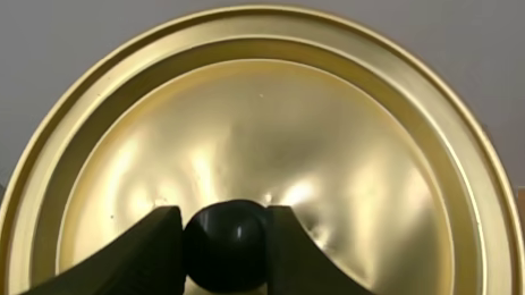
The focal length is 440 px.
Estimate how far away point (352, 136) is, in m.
0.147
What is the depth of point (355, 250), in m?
0.137
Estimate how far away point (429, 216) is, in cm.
13.8
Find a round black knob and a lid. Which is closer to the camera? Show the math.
Round black knob: at (225, 246), depth: about 12.0 cm
Lid: at (290, 107), depth: about 15.1 cm
Comparison: 12.0 < 15.1
Closer: round black knob
